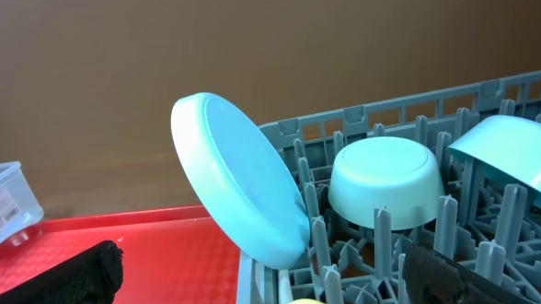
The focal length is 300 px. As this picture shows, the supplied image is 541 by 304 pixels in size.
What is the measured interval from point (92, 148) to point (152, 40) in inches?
12.45

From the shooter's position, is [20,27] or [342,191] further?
[20,27]

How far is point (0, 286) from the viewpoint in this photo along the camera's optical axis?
1.252 ft

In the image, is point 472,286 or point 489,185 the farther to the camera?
point 489,185

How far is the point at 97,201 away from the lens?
1.778ft

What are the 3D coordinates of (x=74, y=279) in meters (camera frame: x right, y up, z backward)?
(-0.048, -0.031, -0.071)

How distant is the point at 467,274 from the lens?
0.07 m

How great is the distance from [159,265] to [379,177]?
0.901 feet

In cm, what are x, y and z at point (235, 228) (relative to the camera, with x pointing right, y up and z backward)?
(-2.3, -4.8, -19.0)

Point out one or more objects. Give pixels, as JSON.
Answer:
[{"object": "plate", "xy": [242, 179]}]

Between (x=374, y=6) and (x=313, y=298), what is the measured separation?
1.562ft

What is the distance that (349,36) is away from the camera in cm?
54.1

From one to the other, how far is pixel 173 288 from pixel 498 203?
367mm

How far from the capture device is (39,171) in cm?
72.8

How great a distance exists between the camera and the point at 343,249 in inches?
11.13

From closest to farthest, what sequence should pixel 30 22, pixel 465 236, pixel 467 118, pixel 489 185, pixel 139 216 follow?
pixel 465 236
pixel 489 185
pixel 467 118
pixel 139 216
pixel 30 22

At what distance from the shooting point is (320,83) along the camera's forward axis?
1.920ft

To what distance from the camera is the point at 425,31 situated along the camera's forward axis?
52.7 centimetres
